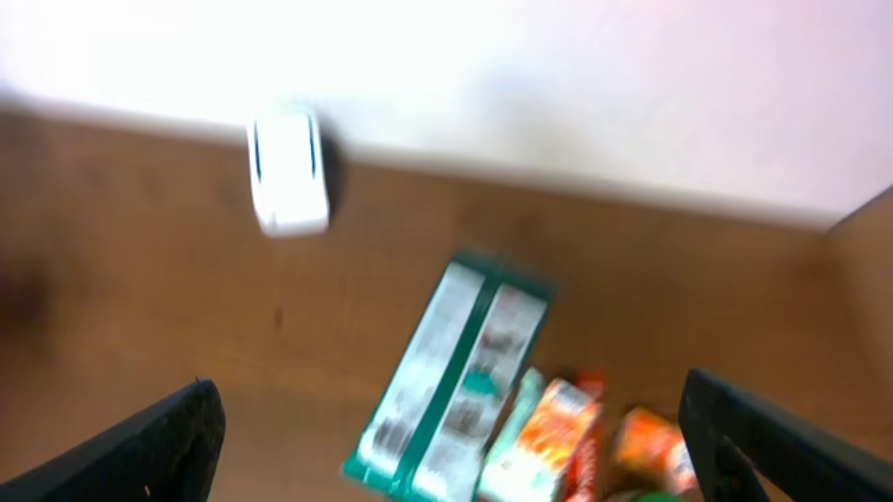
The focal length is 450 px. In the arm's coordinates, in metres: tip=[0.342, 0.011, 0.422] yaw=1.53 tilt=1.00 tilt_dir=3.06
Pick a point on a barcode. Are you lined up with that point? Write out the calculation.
Barcode: pixel (395, 432)
Going straight down, the gripper lands: below the picture
Error right in the picture ≈ -0.031 m
Error up in the picture ≈ 0.071 m
Picture right, in the arm's axes = (cos(yaw), sin(yaw)) = (cos(1.53), sin(1.53)) = (0.041, 0.999)
Picture up, in the arm's axes = (-sin(yaw), cos(yaw)) = (-0.999, 0.041)
Move = error right × picture right + error up × picture up = -0.031 × (0.041, 0.999) + 0.071 × (-0.999, 0.041) = (-0.072, -0.028) m
Target = tip + move = (0.342, 0.011) + (-0.072, -0.028) = (0.270, -0.017) m
Distance to move = √((-0.072)² + (-0.028)²) = 0.077 m
Lined up (within 0.02 m)? 0.077 ≥ 0.02, so no
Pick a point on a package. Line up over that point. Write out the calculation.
Package: pixel (416, 459)
Going straight down, the gripper lands: below the picture
Error right in the picture ≈ -0.007 m
Error up in the picture ≈ 0.045 m
Picture right, in the arm's axes = (cos(yaw), sin(yaw)) = (cos(1.53), sin(1.53)) = (0.041, 0.999)
Picture up, in the arm's axes = (-sin(yaw), cos(yaw)) = (-0.999, 0.041)
Move = error right × picture right + error up × picture up = -0.007 × (0.041, 0.999) + 0.045 × (-0.999, 0.041) = (-0.045, -0.005) m
Target = tip + move = (0.342, 0.011) + (-0.045, -0.005) = (0.297, 0.006) m
Distance to move = √((-0.045)² + (-0.005)²) = 0.045 m
Already lined up (within 0.02 m)? 0.045 ≥ 0.02, so no
